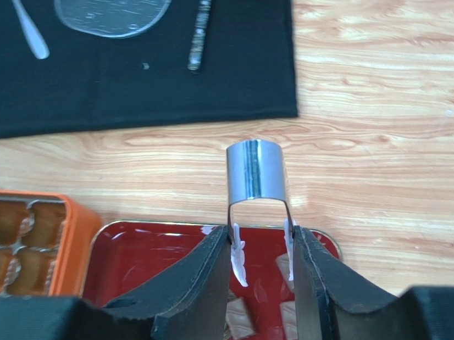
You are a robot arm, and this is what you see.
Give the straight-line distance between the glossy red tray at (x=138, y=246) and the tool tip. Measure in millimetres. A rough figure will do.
240
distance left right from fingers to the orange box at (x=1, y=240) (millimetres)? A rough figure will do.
242 left
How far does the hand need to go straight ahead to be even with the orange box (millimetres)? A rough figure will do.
95
